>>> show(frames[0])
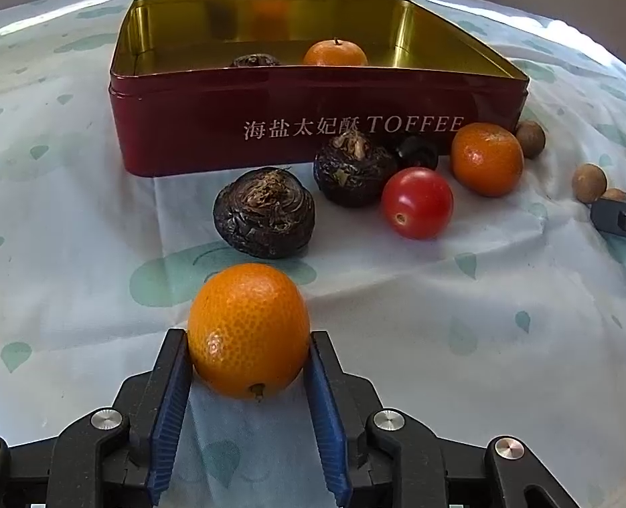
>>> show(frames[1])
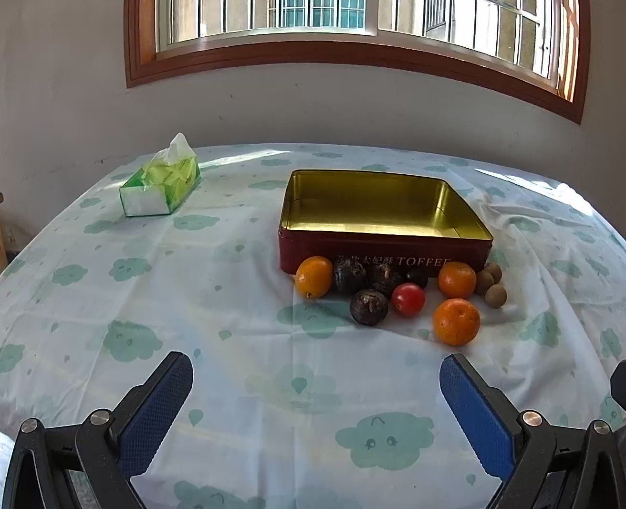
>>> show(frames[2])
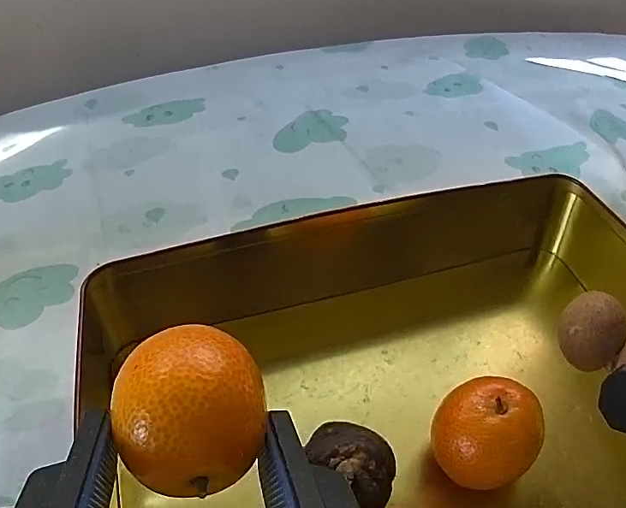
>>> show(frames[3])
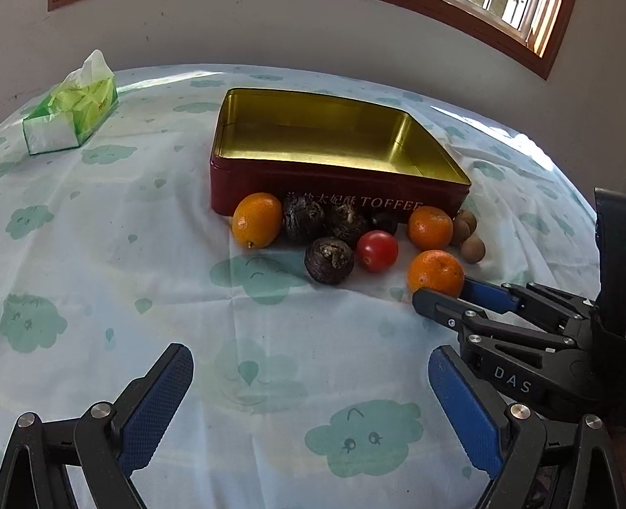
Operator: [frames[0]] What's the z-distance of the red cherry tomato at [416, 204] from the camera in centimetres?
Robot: 15.9
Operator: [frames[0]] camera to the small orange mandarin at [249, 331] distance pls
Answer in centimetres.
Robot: 10.1
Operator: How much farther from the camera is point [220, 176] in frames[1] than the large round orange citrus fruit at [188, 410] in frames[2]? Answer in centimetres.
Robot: 43.7
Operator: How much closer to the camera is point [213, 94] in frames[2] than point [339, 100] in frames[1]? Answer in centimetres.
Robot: 31.1
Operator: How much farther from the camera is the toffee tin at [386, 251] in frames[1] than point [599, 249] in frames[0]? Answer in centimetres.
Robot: 9.8
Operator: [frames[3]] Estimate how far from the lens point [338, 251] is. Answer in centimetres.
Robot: 20.1
